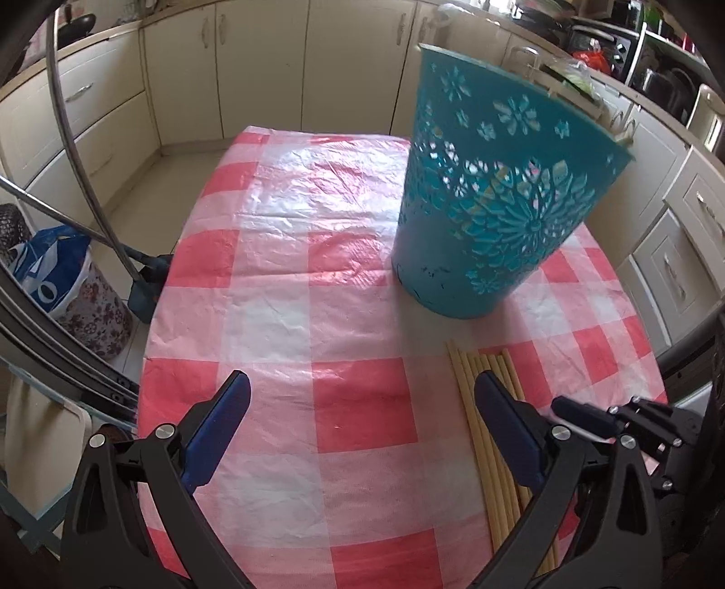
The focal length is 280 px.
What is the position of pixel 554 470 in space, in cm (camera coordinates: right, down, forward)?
(5.1, 4.6, 4.9)

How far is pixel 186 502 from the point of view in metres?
0.040

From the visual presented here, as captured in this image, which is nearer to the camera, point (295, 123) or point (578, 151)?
point (578, 151)

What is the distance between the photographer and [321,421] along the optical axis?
0.142 meters

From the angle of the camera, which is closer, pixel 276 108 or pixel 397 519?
pixel 397 519

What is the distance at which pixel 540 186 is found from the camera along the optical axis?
94 millimetres

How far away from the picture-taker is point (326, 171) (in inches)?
10.94

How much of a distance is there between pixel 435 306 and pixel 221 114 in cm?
124.1

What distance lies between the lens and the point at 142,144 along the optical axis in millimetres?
830

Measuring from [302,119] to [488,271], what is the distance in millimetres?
1128

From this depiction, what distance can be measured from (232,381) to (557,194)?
0.159 m

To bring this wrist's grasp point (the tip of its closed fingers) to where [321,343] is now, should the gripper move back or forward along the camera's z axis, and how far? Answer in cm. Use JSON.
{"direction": "forward", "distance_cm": 3.9}

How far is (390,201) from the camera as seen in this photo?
0.862 feet

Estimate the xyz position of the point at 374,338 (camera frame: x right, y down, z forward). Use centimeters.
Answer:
(0.9, 2.8, 17.8)

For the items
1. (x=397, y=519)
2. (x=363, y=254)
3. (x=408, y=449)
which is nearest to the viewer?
(x=397, y=519)

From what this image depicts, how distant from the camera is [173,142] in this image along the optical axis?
969 mm

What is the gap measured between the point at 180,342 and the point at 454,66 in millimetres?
210

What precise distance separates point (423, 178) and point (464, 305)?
8.9 centimetres

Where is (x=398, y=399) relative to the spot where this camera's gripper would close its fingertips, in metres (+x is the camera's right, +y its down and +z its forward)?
(0.023, 0.027, 0.025)

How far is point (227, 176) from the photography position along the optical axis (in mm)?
251

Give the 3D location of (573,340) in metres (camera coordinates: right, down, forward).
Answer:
(0.194, 0.041, 0.197)

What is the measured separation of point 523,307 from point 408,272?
112 millimetres

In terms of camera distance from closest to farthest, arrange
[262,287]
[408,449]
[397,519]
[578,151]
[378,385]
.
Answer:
[578,151] < [397,519] < [408,449] < [378,385] < [262,287]

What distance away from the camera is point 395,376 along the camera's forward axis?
0.540 feet

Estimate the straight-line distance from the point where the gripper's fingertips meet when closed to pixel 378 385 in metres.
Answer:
0.036

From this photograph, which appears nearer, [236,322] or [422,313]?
[236,322]

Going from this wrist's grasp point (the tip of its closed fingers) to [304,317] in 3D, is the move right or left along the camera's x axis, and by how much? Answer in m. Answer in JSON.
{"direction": "left", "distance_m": 0.036}
